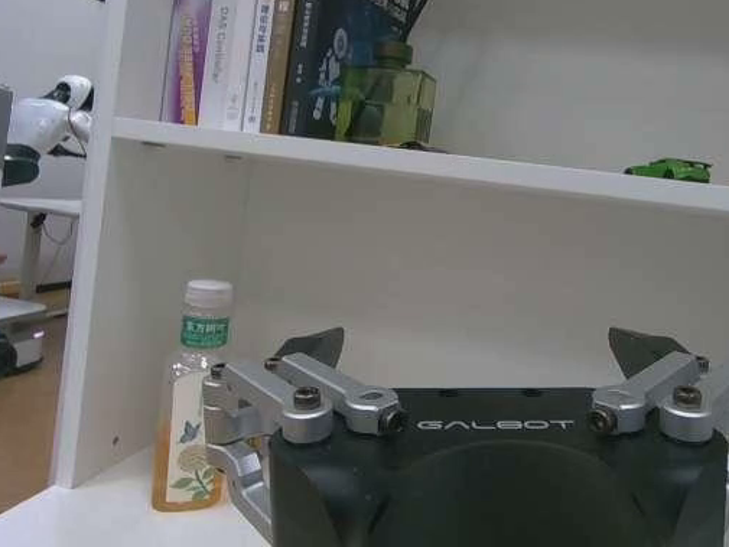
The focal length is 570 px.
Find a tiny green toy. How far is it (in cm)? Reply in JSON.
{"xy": [666, 166], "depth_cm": 48.5}
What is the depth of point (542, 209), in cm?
67.0
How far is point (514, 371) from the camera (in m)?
0.676
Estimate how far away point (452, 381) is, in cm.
69.1
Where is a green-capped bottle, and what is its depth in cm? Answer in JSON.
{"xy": [188, 409], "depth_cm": 50.2}
